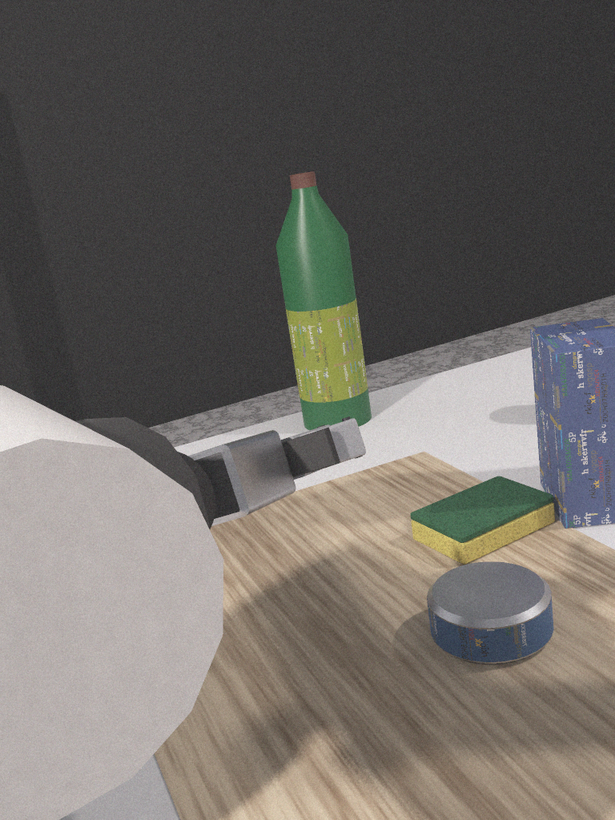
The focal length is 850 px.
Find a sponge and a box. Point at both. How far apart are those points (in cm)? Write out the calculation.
Sponge: at (482, 518), depth ≈ 71.4 cm
Box: at (576, 418), depth ≈ 69.9 cm
Gap across the image ≈ 11.2 cm
Depth gap = 71.4 - 69.9 = 1.5 cm
Straight-line distance = √(gap across the image² + depth gap²) = √(11.2² + 1.5²) = 11.3 cm
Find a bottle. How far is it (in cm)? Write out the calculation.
Pixel: (322, 310)
Edges: (285, 305), (355, 296)
Span in pixels = √((355 - 285)² + (305 - 296)²) = 71 px
Physical span ≈ 8.5 cm
Depth = focal length · physical span / span in pixels = 850 · 8.5 / 71 = 101.8 cm
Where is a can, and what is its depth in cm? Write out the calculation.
Pixel: (490, 612)
Edges: (429, 617), (552, 609)
Span in pixels = √((552 - 429)² + (617 - 609)²) = 123 px
Physical span ≈ 8.2 cm
Depth = focal length · physical span / span in pixels = 850 · 8.2 / 123 = 56.7 cm
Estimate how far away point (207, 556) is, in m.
0.25
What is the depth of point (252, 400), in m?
3.59
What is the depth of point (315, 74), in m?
3.45
